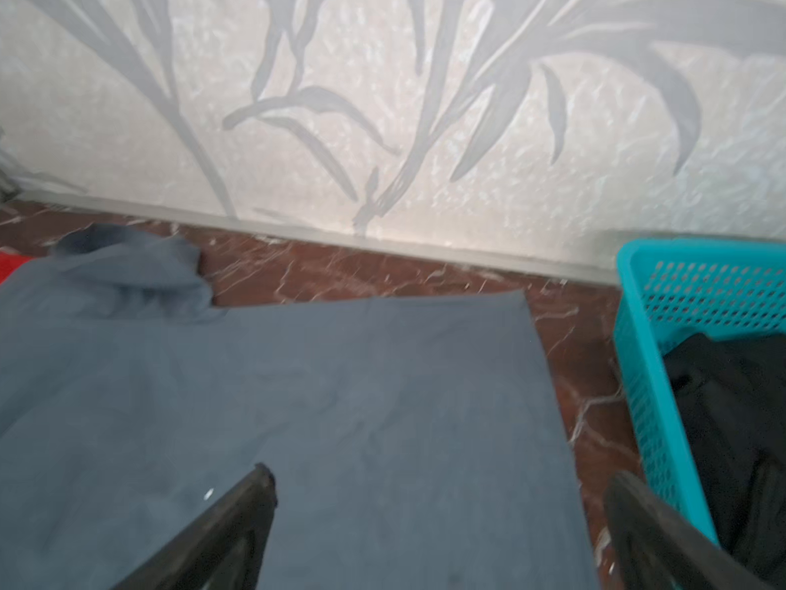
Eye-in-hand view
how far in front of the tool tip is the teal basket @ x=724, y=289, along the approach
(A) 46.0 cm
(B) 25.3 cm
B

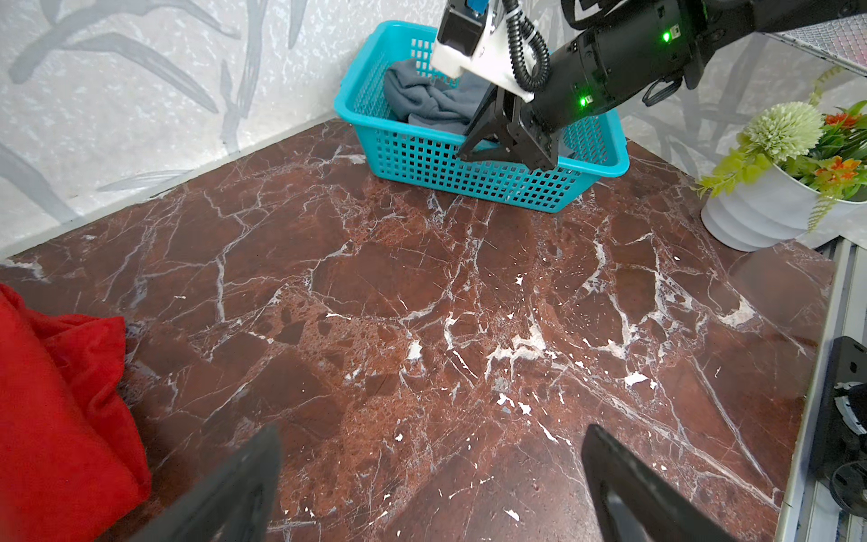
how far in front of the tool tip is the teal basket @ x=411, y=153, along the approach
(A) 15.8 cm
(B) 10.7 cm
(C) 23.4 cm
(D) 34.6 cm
D

